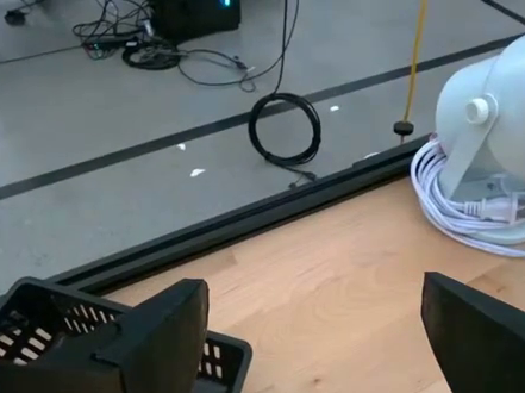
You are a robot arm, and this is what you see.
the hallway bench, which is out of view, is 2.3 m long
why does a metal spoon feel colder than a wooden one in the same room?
metal conducts heat away from your hand faster than wood does.
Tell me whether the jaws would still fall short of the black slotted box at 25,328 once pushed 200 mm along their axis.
No
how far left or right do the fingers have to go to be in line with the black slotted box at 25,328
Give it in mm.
Left by 175 mm
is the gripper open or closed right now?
the gripper is open.
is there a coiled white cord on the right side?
yes, there is
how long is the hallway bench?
2.3 m
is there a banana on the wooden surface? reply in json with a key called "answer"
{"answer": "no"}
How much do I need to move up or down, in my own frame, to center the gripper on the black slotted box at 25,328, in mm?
Down by 97 mm
